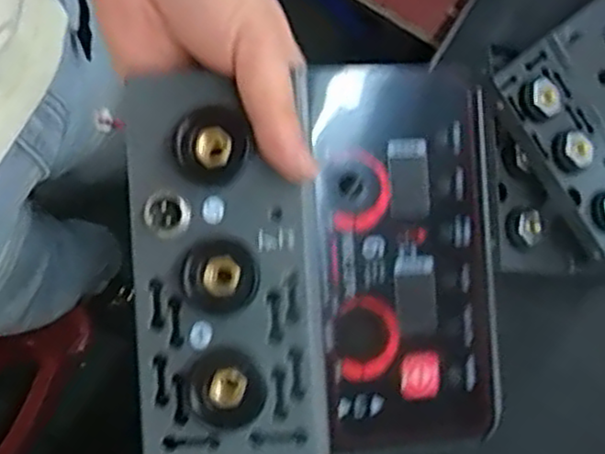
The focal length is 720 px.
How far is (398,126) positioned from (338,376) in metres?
0.105

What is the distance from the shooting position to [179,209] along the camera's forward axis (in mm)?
278

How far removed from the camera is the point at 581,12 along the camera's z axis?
507mm

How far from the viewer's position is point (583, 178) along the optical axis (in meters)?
0.506

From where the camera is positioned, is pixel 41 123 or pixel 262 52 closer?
pixel 262 52

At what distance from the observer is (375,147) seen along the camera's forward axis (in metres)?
0.300

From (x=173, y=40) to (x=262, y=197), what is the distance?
0.233 feet

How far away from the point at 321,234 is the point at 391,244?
0.031 m

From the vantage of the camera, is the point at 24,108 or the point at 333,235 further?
the point at 24,108

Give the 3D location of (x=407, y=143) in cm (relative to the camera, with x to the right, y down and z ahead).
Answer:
(4.3, -3.4, 30.1)

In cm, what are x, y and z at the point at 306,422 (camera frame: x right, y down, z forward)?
(0.1, 7.6, 28.0)

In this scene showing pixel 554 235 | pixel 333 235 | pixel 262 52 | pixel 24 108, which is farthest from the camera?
pixel 554 235

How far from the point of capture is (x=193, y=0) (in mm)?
267

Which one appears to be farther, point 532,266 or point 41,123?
point 532,266

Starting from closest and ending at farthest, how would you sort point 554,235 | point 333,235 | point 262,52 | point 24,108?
point 262,52
point 333,235
point 24,108
point 554,235

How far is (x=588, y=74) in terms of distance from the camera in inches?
20.26

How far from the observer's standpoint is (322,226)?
28.9 cm

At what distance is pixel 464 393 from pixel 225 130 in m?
0.146

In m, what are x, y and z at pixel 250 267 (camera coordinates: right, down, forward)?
(-0.020, 0.016, 0.274)

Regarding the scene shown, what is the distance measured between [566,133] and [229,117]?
0.304m

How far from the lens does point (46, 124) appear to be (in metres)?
0.408

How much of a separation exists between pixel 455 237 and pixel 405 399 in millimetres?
69

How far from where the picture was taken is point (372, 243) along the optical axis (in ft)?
0.971
